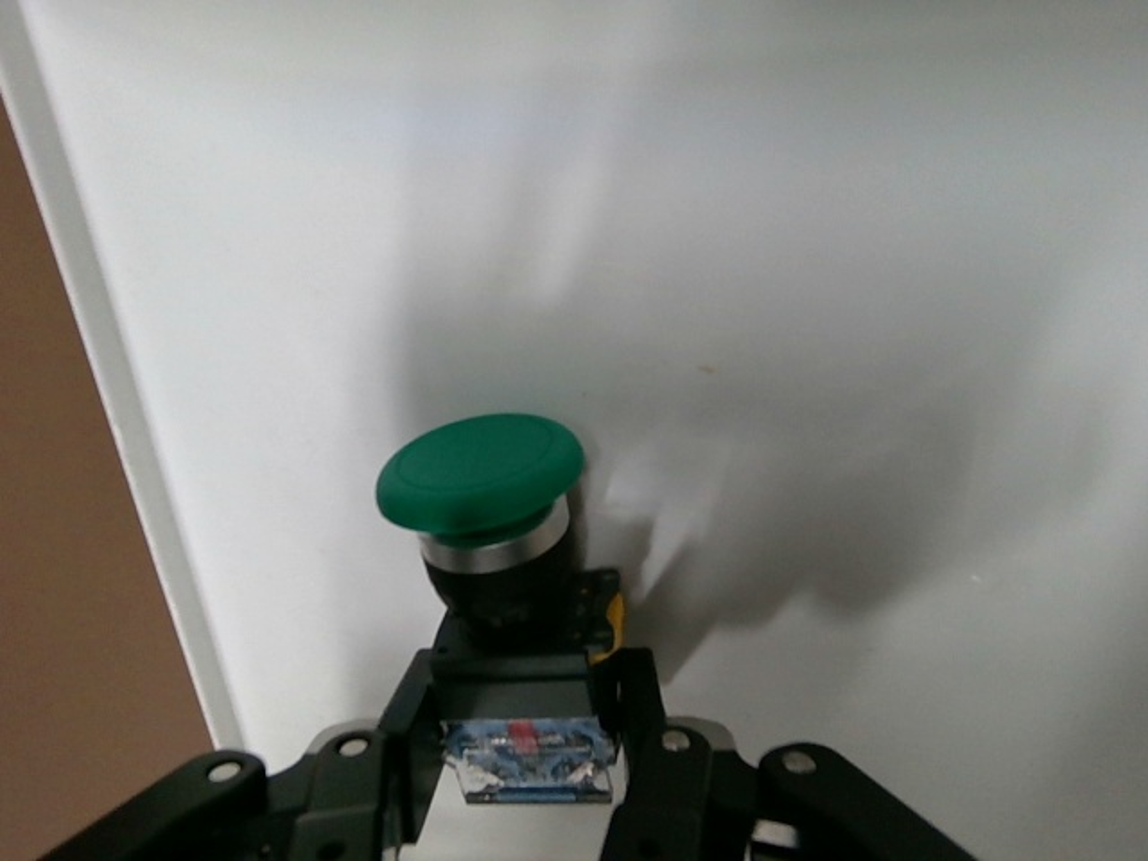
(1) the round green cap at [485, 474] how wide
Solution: 4.1 cm or so.
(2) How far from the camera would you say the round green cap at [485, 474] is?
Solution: Depth: 13.1 cm.
